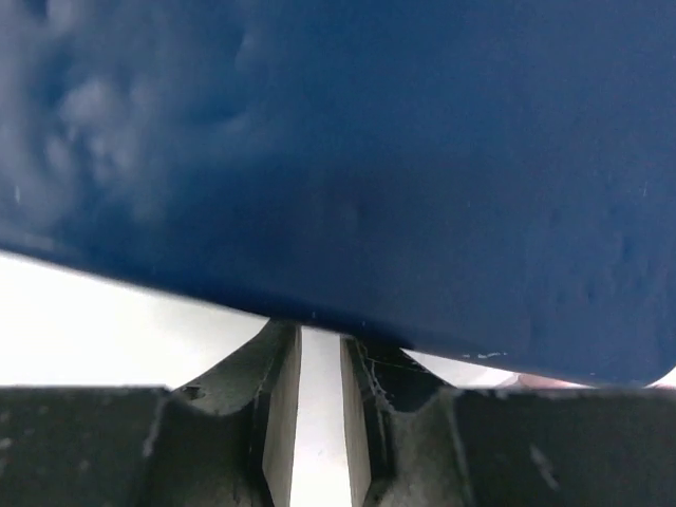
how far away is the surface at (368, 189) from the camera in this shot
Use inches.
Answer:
Approximately 3.8 in
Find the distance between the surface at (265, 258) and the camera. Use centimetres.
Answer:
Approximately 9.4 cm
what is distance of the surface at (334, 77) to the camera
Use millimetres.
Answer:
Approximately 89 mm
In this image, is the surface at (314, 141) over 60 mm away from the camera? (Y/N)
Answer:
Y
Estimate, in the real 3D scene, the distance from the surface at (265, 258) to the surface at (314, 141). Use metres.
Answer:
Approximately 0.026 m
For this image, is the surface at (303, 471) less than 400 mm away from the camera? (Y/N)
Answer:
Y
